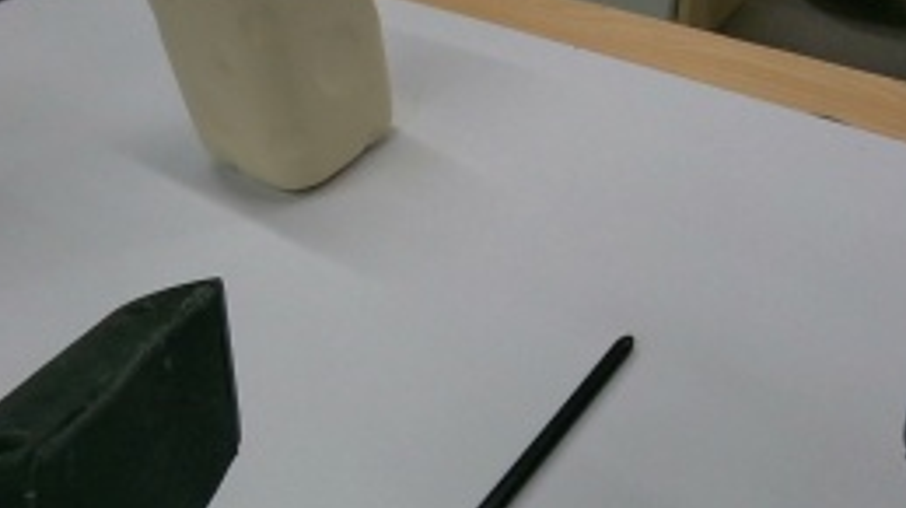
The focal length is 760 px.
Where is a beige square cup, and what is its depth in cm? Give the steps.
Position in the image: (285, 110)
Edge pixels: (179, 80), (377, 9)
Span in the image = sqrt((377 - 179)**2 + (80 - 9)**2) = 210 px
True span ~ 9.6 cm
Depth = focal length * true span / span in the image = 760 * 9.6 / 210 = 34.7 cm
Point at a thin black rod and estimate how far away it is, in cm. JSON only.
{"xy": [589, 390], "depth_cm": 27.3}
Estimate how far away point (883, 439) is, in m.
0.26
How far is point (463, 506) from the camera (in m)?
0.25
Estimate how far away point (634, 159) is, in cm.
37.8
